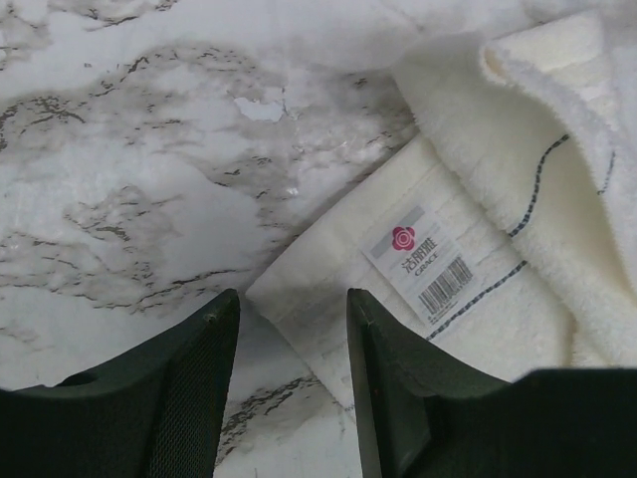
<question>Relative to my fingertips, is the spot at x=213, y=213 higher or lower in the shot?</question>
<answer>higher</answer>
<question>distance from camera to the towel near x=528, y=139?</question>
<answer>5.8 in</answer>
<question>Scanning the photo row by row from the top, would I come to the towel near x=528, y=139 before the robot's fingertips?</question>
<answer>yes</answer>
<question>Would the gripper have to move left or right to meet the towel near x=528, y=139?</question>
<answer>right</answer>
